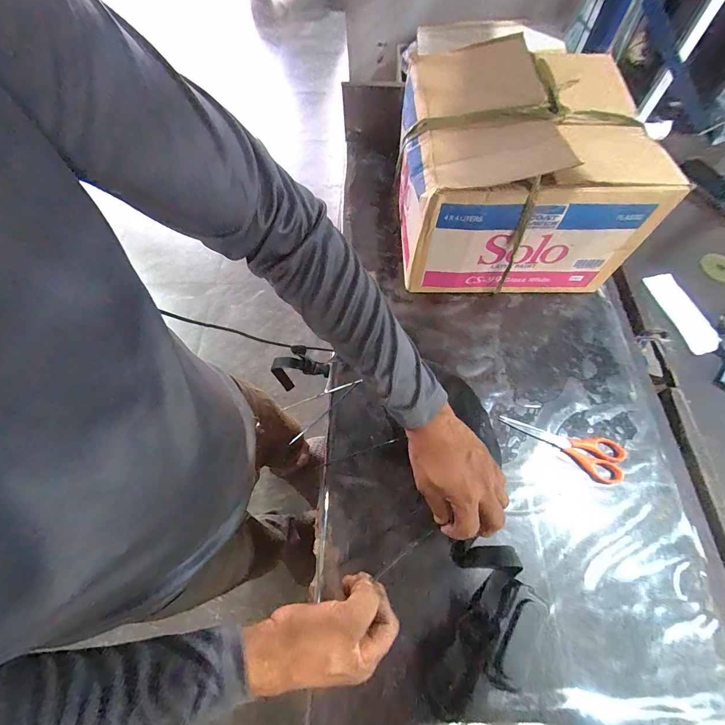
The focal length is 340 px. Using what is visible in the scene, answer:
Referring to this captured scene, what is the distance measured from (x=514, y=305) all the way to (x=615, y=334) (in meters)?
0.183

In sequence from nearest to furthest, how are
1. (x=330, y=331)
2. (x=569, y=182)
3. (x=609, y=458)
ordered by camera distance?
1. (x=330, y=331)
2. (x=569, y=182)
3. (x=609, y=458)

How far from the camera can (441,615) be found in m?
0.420

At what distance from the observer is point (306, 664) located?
0.930 feet

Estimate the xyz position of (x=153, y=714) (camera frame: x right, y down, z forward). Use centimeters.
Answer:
(-15.6, 26.3, 25.1)

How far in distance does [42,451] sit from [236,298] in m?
1.662

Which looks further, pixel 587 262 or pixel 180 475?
pixel 587 262

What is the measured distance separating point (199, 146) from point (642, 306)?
0.749 m

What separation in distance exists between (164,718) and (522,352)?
615 mm

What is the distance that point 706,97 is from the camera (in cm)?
83.7

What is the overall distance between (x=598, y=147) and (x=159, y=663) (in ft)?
2.764

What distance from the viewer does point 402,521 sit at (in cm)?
46.9

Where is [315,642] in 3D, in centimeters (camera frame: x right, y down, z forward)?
(-3.9, 23.8, 28.5)

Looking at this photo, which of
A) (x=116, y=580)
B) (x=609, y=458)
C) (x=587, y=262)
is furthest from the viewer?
(x=587, y=262)

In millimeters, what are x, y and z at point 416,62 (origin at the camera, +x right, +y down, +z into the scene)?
(103, -567, 637)

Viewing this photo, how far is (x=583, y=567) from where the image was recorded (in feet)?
1.466

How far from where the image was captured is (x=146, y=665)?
0.902 feet

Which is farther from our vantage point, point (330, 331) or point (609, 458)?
point (609, 458)

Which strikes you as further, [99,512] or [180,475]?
[180,475]

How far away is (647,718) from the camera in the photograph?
381 millimetres

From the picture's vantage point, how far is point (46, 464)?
0.185m

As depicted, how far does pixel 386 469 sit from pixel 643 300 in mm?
579

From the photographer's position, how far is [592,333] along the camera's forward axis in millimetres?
601
